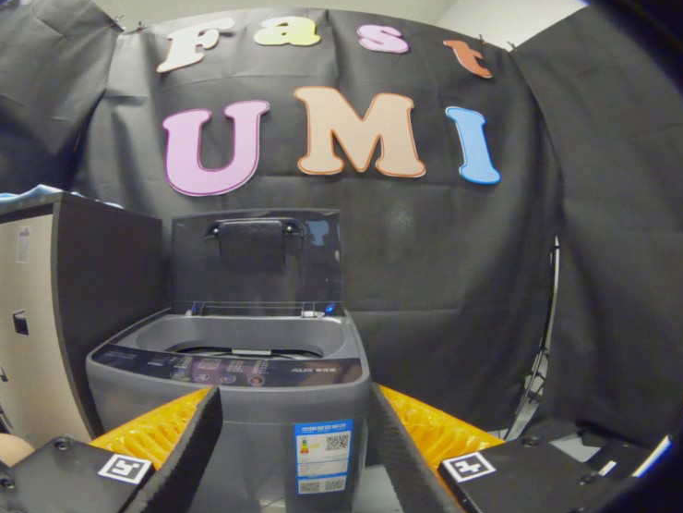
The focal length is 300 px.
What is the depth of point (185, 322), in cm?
50.5
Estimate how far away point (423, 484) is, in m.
0.064
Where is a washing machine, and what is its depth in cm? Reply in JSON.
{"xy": [252, 335], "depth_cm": 50.1}
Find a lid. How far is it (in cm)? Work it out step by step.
Pixel: (256, 257)
Opposite edges: (172, 261), (340, 261)
Apparent size = 340 − 172 = 168 px
Real size ≈ 35.4 cm
Distance from the camera = focal length × real size ÷ apparent size = 300 × 35.4 ÷ 168 = 63.2 cm
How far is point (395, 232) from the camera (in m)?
0.737
